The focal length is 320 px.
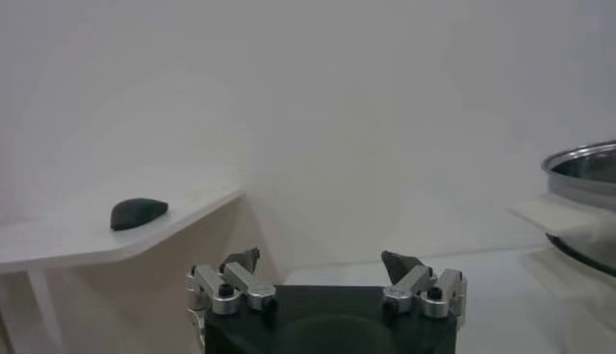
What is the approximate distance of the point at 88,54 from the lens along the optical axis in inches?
27.62

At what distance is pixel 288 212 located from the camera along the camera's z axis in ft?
2.281

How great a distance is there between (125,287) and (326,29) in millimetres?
801

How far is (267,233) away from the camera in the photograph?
71.6 cm

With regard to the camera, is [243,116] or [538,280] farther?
[243,116]

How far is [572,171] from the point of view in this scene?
1.167ft

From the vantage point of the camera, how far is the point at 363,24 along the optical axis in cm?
59.0

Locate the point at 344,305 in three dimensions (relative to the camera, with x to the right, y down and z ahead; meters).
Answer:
(0.017, 0.062, 0.153)

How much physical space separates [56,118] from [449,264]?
939 mm

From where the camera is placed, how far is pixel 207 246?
751 mm

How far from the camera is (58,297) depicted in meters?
0.881

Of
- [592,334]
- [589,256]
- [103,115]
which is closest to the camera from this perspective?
[589,256]

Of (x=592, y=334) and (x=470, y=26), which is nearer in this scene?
(x=592, y=334)

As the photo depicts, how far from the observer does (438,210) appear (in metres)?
0.633

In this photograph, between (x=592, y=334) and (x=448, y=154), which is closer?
(x=592, y=334)

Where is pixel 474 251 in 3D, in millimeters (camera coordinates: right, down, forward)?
(328, 146, 628)

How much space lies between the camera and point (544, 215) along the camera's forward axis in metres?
0.269

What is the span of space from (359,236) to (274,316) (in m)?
0.548

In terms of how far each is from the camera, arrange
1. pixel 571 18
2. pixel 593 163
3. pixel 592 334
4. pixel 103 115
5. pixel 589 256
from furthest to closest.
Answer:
pixel 103 115, pixel 571 18, pixel 593 163, pixel 592 334, pixel 589 256

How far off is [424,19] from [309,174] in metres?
0.363

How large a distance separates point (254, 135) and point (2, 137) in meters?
0.663

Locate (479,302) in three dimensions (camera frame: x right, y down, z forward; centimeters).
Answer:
(25.7, 18.8, 47.5)

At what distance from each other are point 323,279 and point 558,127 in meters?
0.522
